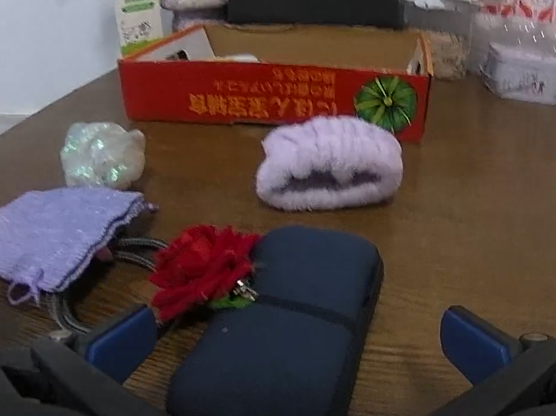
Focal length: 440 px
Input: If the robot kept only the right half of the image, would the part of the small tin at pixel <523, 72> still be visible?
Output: yes
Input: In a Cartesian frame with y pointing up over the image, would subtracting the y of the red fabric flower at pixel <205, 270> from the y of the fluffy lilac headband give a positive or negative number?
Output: positive
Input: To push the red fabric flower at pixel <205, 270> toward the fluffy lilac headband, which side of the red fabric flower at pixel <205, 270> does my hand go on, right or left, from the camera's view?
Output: left
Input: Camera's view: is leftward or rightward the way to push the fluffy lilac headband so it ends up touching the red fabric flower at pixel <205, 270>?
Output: leftward
